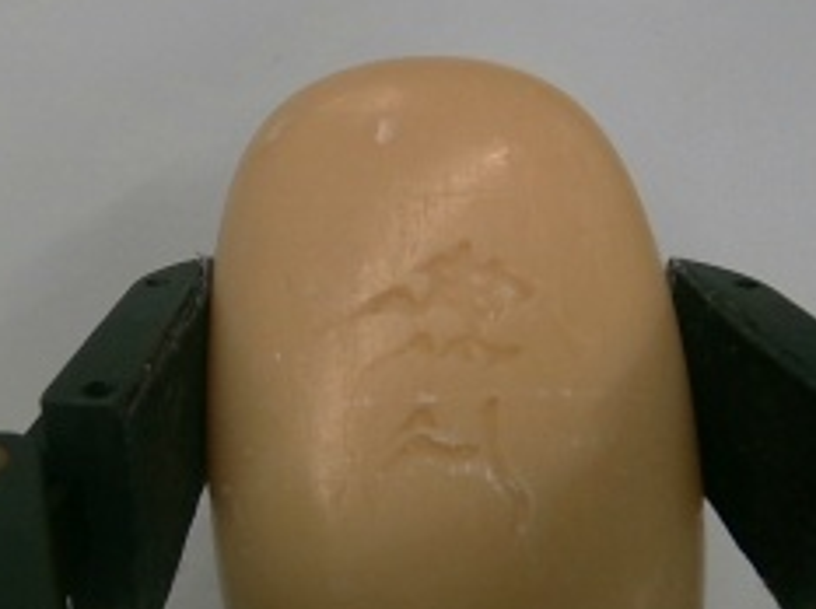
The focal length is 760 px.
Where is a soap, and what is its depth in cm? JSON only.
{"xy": [457, 481], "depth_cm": 7.3}
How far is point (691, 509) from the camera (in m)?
0.081
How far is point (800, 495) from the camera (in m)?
0.071
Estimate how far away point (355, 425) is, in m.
0.075
